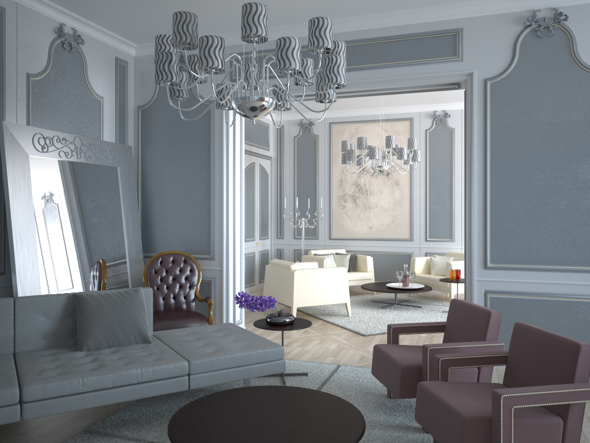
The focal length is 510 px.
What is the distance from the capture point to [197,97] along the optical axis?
4667 millimetres

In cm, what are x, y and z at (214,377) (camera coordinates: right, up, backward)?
(-44, -91, -282)

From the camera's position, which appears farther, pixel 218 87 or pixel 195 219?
pixel 195 219

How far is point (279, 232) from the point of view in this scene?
27.2 feet

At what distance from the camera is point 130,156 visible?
474 cm

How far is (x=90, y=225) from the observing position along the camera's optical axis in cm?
417

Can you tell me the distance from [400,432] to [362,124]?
578 centimetres

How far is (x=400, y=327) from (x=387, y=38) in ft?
7.54

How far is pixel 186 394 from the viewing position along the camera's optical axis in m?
3.25

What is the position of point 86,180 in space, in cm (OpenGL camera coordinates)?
(-171, 26, -418)

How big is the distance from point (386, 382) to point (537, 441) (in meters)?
0.94

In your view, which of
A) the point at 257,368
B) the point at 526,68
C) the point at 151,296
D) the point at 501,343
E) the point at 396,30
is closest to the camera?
the point at 501,343

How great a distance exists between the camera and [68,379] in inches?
96.6

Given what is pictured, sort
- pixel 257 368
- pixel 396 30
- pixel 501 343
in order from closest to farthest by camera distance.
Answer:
1. pixel 501 343
2. pixel 257 368
3. pixel 396 30

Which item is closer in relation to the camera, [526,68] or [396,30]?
[526,68]

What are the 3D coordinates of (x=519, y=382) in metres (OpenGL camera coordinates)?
(1.06, -0.80, -2.41)

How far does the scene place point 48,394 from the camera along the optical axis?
239cm

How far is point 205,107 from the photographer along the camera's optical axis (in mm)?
4645

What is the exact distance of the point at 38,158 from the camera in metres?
3.74

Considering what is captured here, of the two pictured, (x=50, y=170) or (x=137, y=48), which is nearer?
(x=50, y=170)

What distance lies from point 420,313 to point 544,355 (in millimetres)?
3625

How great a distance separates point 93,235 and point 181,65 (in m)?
1.74

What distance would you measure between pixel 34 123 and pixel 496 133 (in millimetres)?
3444
